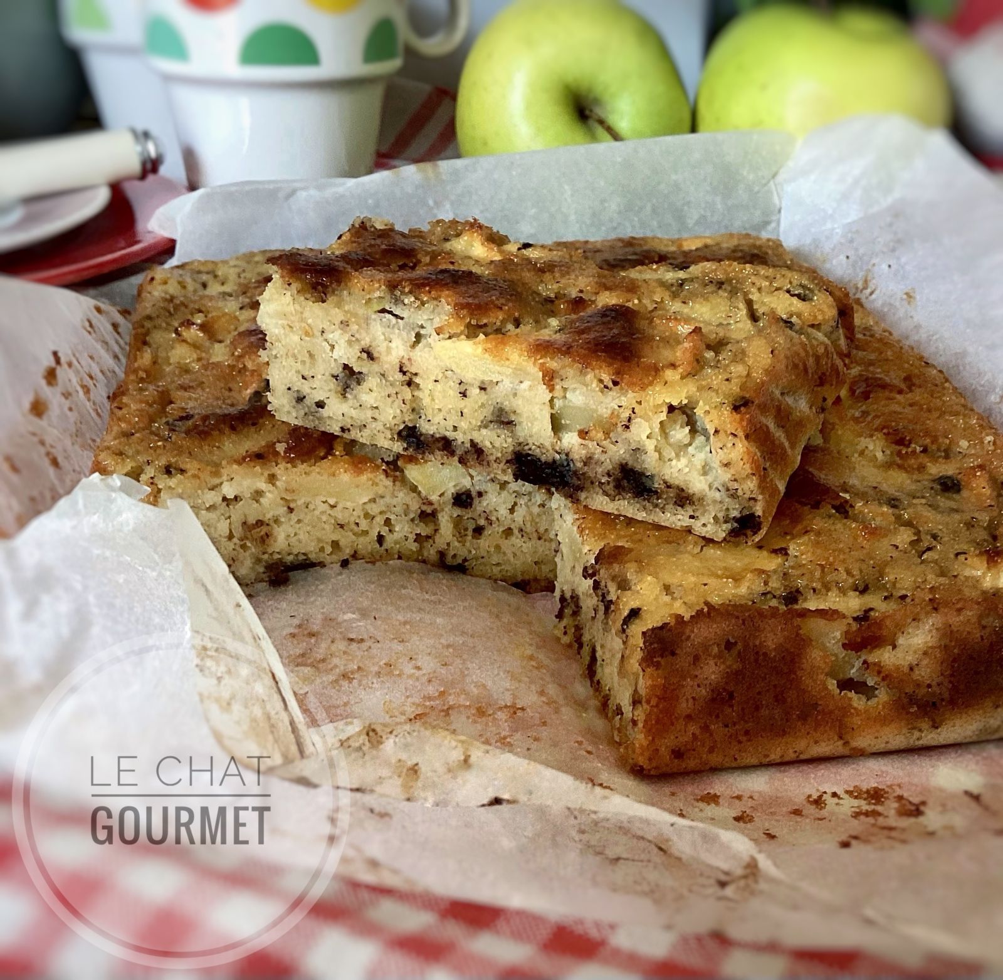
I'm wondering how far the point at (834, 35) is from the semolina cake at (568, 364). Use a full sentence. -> Taking depth into account, the semolina cake at (568, 364) and the point at (834, 35) are 0.179 m apart.
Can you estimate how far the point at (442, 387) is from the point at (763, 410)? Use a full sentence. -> Measured point to point, the point at (763, 410) and the point at (442, 387) are 0.077 m apart.
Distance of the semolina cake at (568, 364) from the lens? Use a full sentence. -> The distance from the camera to the semolina cake at (568, 364) is 0.345 m.
